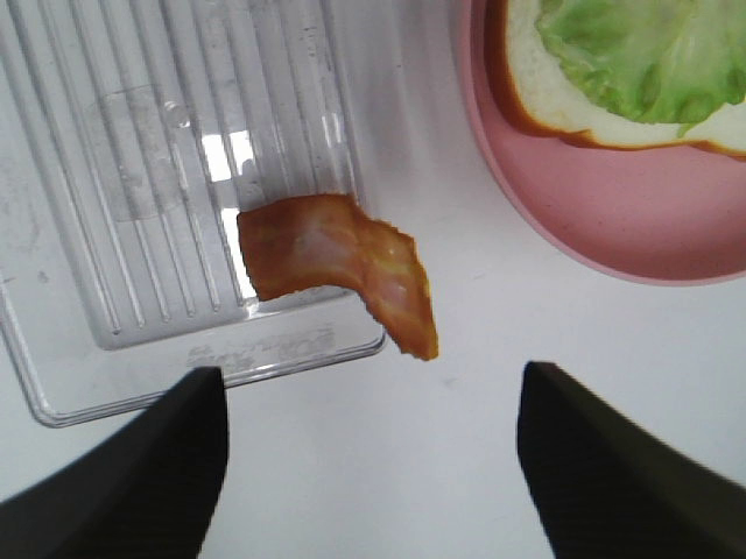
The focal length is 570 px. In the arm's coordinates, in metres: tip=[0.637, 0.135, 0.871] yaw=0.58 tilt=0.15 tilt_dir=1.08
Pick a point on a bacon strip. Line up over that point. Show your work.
Bacon strip: pixel (339, 262)
Where the gripper would land: (325, 239)
Error right in the picture ≈ 0.006 m
Error up in the picture ≈ -0.010 m
Picture right, in the arm's axes = (cos(yaw), sin(yaw)) = (cos(0.58), sin(0.58)) = (0.836, 0.548)
Picture up, in the arm's axes = (-sin(yaw), cos(yaw)) = (-0.548, 0.836)
Move = error right * picture right + error up * picture up = 0.006 * (0.836, 0.548) + (-0.010) * (-0.548, 0.836) = (0.010, -0.005) m
New position = tip + move = (0.637, 0.135) + (0.010, -0.005) = (0.647, 0.130) m
Distance to move = sqrt(0.010^2 + (-0.005)^2) = 0.011 m
Lined up already (within 0.02 m)? 0.011 < 0.02, so yes
